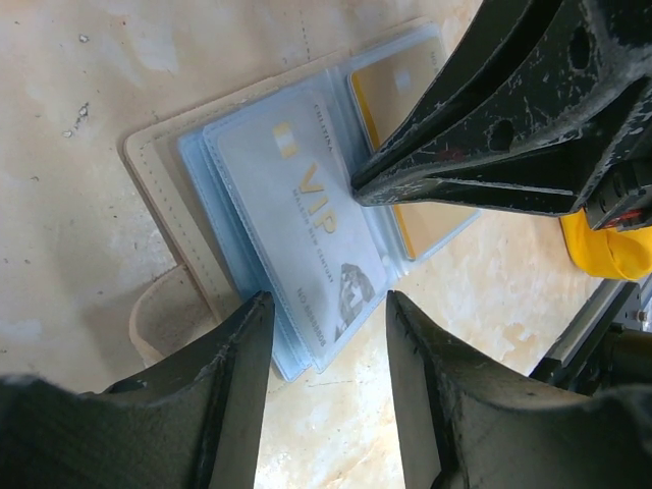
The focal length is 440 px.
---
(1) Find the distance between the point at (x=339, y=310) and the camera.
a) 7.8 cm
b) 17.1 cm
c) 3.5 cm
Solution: b) 17.1 cm
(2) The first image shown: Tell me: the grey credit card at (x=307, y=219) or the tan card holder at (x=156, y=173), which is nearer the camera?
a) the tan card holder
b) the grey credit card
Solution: a) the tan card holder
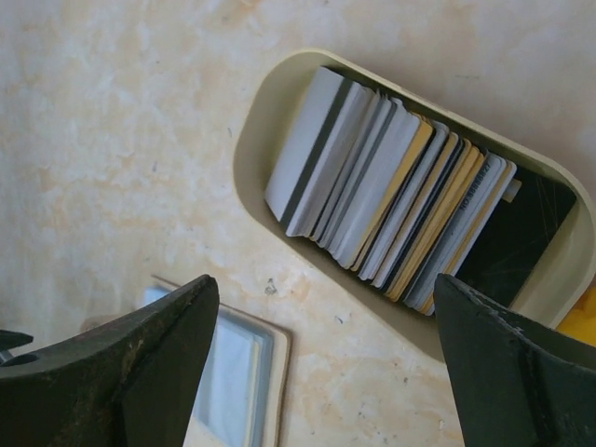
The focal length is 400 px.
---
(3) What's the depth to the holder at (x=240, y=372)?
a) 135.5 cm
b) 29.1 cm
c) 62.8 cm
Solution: b) 29.1 cm
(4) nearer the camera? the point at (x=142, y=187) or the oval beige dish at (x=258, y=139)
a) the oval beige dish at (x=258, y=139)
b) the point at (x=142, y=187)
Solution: a) the oval beige dish at (x=258, y=139)
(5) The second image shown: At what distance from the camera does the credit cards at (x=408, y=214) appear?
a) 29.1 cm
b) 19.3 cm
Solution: b) 19.3 cm
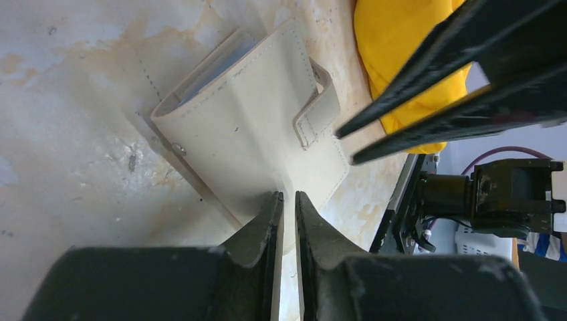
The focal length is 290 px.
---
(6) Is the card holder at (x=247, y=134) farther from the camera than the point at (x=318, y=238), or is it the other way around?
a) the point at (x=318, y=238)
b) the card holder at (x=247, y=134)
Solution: b) the card holder at (x=247, y=134)
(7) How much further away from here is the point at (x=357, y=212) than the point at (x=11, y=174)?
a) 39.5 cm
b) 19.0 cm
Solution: b) 19.0 cm
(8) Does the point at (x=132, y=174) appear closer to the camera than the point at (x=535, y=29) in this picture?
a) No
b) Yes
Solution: a) No
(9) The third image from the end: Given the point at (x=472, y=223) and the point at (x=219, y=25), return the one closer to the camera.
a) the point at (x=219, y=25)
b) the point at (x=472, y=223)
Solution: a) the point at (x=219, y=25)
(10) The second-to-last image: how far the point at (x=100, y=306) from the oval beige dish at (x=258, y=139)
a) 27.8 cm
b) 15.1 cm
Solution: a) 27.8 cm
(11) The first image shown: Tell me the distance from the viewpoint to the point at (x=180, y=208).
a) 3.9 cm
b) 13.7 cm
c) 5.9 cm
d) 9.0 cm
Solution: b) 13.7 cm
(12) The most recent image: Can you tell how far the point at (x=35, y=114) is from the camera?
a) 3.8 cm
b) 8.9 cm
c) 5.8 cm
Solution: b) 8.9 cm
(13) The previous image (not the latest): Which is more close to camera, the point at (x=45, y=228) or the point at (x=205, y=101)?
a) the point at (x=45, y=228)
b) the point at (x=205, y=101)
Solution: b) the point at (x=205, y=101)
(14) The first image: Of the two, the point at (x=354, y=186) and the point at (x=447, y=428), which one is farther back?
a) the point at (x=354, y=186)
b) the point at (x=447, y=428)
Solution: a) the point at (x=354, y=186)
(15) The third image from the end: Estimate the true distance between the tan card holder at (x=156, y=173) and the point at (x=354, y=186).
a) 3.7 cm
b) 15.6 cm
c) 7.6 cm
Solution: c) 7.6 cm
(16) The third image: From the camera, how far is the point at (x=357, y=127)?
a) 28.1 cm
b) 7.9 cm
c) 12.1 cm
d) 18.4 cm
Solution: c) 12.1 cm
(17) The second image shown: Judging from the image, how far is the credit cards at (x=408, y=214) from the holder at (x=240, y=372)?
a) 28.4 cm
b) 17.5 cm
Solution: b) 17.5 cm
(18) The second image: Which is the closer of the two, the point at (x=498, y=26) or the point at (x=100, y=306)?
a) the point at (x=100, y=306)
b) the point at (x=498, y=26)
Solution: b) the point at (x=498, y=26)
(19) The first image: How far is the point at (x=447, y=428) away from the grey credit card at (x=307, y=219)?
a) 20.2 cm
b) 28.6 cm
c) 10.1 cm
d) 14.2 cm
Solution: c) 10.1 cm
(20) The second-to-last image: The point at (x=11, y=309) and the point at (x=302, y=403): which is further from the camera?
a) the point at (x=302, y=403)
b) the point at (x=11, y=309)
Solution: b) the point at (x=11, y=309)
